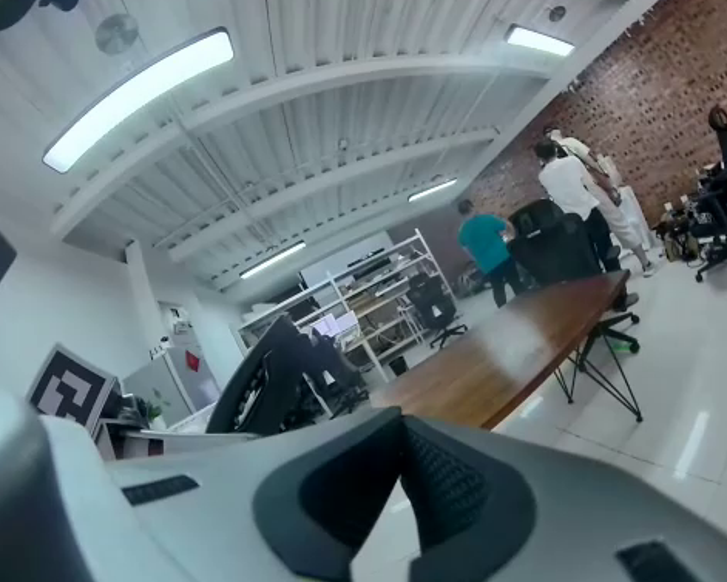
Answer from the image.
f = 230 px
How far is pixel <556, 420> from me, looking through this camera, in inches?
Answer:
Measured from the camera, pixel <556, 420> is 34.0 in away.
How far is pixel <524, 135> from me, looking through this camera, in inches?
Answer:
Measured from the camera, pixel <524, 135> is 101.0 in away.
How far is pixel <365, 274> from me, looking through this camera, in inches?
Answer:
Measured from the camera, pixel <365, 274> is 165.0 in away.
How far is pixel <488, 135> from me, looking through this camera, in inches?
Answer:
Measured from the camera, pixel <488, 135> is 118.4 in away.
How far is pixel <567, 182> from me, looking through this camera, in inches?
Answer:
Measured from the camera, pixel <567, 182> is 45.4 in away.
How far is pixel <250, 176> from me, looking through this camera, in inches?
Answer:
Measured from the camera, pixel <250, 176> is 84.9 in away.
